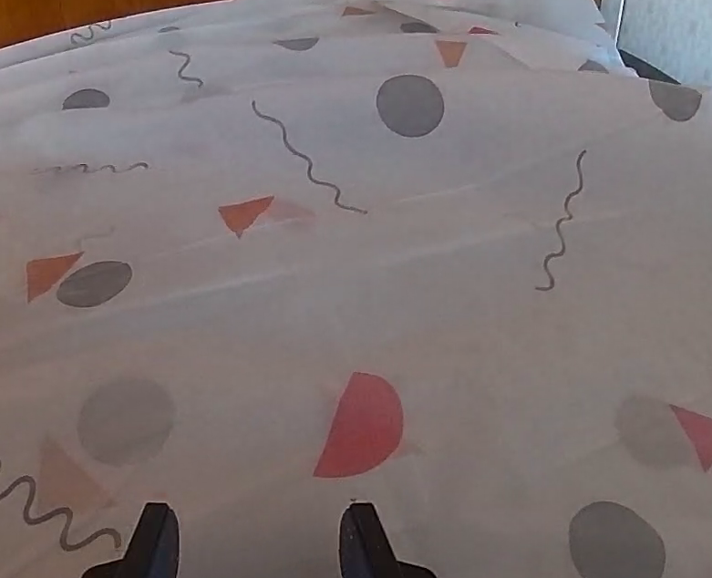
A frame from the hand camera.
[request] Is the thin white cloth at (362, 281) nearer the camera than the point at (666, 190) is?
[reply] yes
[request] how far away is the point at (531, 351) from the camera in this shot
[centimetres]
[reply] about 18.2 centimetres
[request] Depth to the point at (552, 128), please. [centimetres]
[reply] about 24.9 centimetres
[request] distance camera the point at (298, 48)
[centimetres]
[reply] about 32.7 centimetres
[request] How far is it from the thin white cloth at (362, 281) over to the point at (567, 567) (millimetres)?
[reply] about 119 millimetres
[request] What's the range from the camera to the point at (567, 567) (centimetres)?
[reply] about 12.6 centimetres
